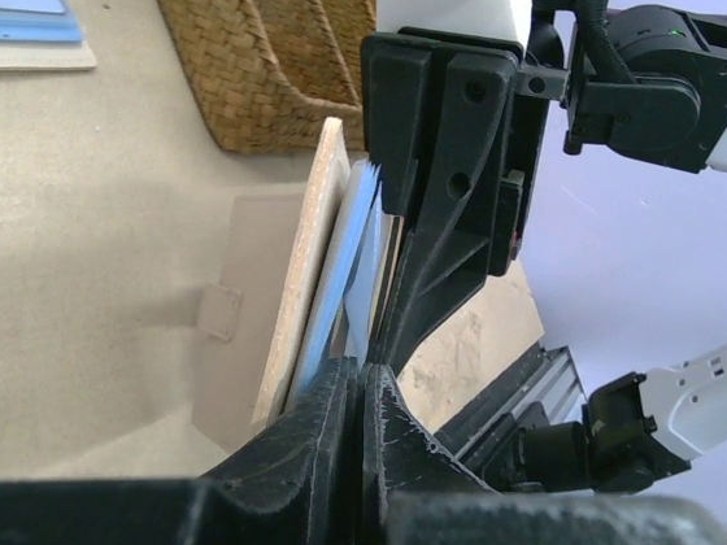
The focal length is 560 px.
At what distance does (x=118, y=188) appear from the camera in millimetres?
280

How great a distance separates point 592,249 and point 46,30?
683 mm

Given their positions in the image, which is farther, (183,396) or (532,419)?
(532,419)

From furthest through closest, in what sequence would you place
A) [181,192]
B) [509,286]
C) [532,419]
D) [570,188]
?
[570,188] > [509,286] > [532,419] > [181,192]

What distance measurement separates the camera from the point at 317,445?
8.7 centimetres

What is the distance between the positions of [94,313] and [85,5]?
0.552ft

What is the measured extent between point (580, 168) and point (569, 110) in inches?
20.30

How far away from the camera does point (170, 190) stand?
0.307 metres

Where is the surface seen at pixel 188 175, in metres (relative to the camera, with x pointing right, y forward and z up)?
(-0.099, 0.322, 0.055)

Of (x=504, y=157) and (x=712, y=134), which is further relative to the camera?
(x=712, y=134)

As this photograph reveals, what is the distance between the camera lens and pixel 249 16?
0.313 m

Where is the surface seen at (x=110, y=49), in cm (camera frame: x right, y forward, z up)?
(-13.4, 30.4, 11.9)

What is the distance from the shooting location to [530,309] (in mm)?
746

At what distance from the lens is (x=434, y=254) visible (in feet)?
0.692

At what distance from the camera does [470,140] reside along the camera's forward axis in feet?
0.657

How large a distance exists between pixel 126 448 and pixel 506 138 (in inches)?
8.05

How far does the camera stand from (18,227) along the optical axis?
0.236m

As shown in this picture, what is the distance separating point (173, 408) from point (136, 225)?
92 mm

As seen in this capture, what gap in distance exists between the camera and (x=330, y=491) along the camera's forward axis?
7.5 centimetres

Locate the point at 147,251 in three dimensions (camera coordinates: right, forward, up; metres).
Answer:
(-0.107, 0.283, 0.011)

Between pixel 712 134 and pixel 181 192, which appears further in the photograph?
pixel 181 192

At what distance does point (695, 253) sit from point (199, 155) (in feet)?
2.087

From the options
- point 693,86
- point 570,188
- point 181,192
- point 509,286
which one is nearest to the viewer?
point 693,86
